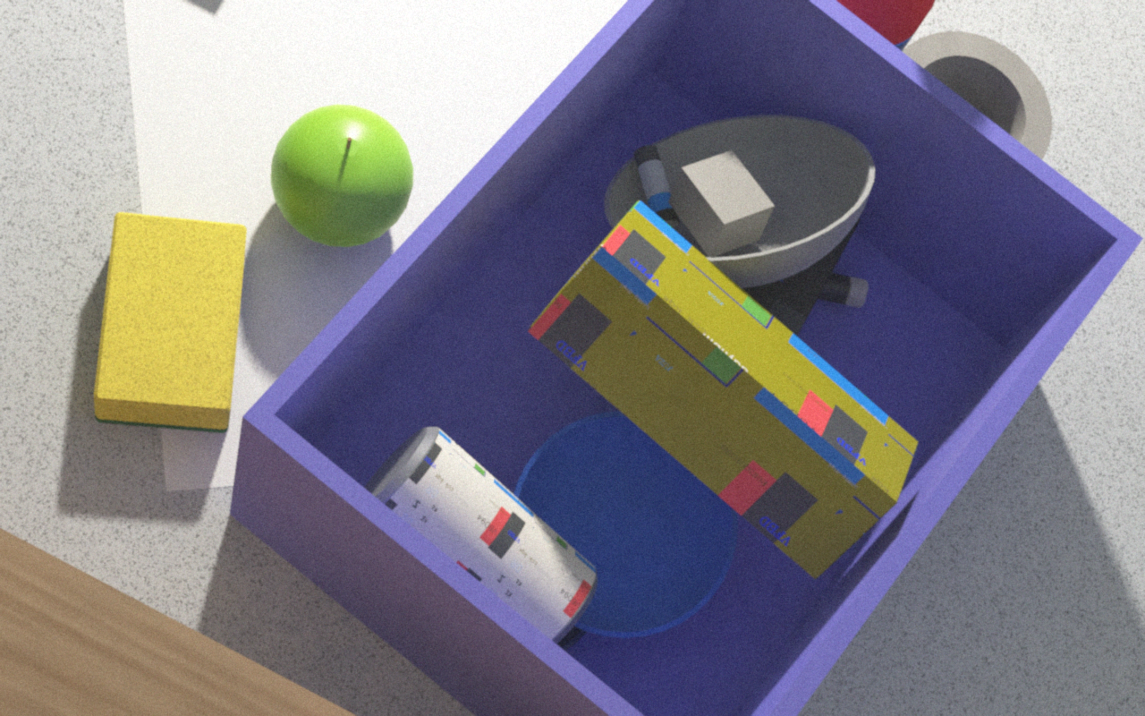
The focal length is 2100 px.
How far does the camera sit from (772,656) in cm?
120.4

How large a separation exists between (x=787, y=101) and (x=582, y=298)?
0.243 m

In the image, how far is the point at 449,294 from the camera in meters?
1.238

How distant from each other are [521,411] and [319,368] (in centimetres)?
20.9

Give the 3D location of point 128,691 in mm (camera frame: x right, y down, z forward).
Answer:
(-187, 141, 887)

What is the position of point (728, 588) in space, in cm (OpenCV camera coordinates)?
(9.0, 13.3, 121.4)

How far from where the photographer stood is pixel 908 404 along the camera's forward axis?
1277mm

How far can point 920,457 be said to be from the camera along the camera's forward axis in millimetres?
1266

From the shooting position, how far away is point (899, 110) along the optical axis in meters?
1.188

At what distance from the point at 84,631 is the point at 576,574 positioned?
0.289 metres

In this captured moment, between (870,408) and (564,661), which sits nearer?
(564,661)

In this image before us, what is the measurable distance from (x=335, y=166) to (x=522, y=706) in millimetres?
321

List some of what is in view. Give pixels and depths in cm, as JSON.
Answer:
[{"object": "block", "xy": [720, 203], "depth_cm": 117.7}, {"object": "bowl", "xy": [631, 524], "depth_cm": 118.5}]

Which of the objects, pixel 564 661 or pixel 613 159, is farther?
pixel 613 159

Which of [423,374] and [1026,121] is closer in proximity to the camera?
[423,374]

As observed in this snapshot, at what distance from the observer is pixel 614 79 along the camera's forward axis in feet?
3.988

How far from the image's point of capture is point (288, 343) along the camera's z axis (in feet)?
3.998

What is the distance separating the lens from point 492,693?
1.106 metres
